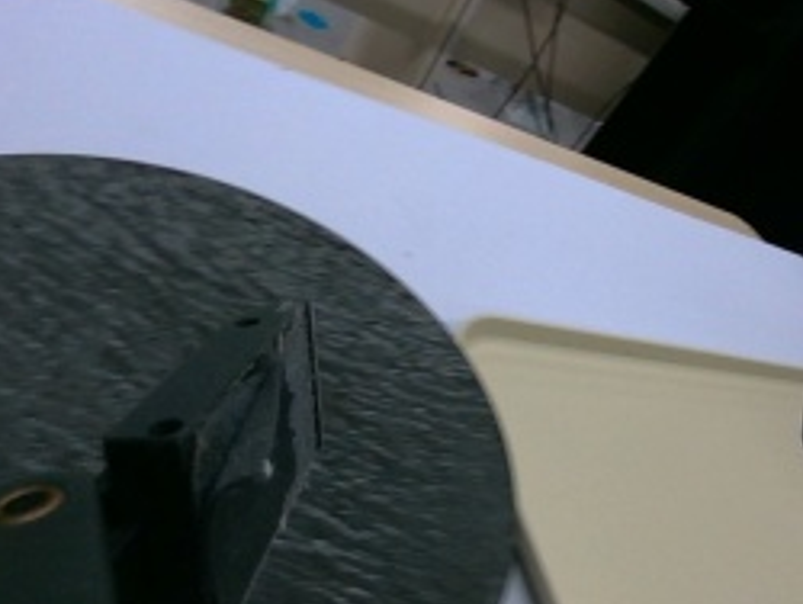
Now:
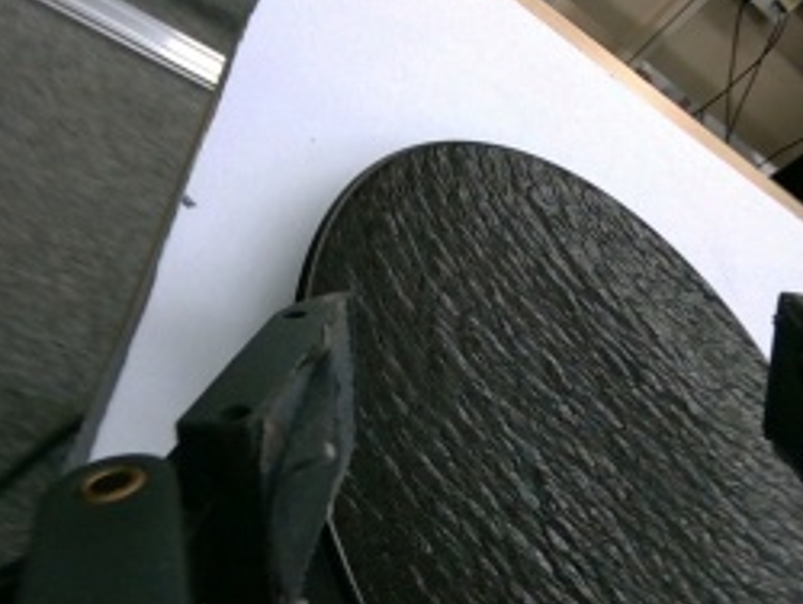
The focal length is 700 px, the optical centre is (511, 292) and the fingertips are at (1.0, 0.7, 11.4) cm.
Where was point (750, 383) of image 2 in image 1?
[394, 318]
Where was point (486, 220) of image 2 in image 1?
[20, 227]
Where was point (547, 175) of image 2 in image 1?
[112, 171]
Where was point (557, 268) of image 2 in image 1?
[134, 256]
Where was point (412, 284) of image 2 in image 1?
out of view
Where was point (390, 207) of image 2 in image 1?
out of view
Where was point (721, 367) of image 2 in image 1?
[357, 309]
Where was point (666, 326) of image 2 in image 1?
[289, 284]
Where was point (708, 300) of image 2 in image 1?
[339, 250]
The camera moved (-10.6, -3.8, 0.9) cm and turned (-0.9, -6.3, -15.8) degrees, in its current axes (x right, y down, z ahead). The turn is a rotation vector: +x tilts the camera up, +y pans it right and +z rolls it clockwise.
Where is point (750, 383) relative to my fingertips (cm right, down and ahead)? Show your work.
In image 1: (394, 318)
Lens distortion: small
Corrected for the turn = (394, 318) rotated by (0.9, 6.3, 15.8) degrees = (470, 285)
Disparity in x = 470 - 750 = -280 px
Pixels from centre = 470 - 511 = -41 px
Depth = (focal length · move right - pixels from centre · move ahead) / disparity = (700 · (-10.6) - (-41) · 0.9) / (-280) = (-7420 - (-36.9)) / (-280) = -7383.1 / (-280) = 26.4 cm
Right of the camera = (x - centre x) · depth / focal length = (750 - 511) · 26.4 / 700 = 9.0 cm
Down from the camera = (y - centre y) · depth / focal length = (383 - 292) · 26.4 / 700 = 3.4 cm
From the fingertips = (right, down, depth) - fingertips = (9.0, 3.4, 26.4) - (1.0, 0.7, 11.4) = (8.0, 2.7, 15.0) cm
If I closed now, would that point be between the fingertips? no
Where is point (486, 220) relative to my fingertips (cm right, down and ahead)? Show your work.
In image 1: (20, 227)
Lens distortion: small
Corrected for the turn = (20, 227) rotated by (0.9, 6.3, 15.8) degrees = (159, 107)
Disparity in x = 159 - 486 = -327 px
Pixels from centre = 159 - 511 = -352 px
Depth = (focal length · move right - pixels from centre · move ahead) / disparity = (700 · (-10.6) - (-352) · 0.9) / (-327) = (-7420 - (-316.8)) / (-327) = -7103.2 / (-327) = 21.7 cm
Right of the camera = (x - centre x) · depth / focal length = (486 - 511) · 21.7 / 700 = -0.8 cm
Down from the camera = (y - centre y) · depth / focal length = (220 - 292) · 21.7 / 700 = -2.2 cm
From the fingertips = (right, down, depth) - fingertips = (-0.8, -2.2, 21.7) - (1.0, 0.7, 11.4) = (-1.8, -2.9, 10.3) cm
If I closed now, would that point be between the fingertips? no
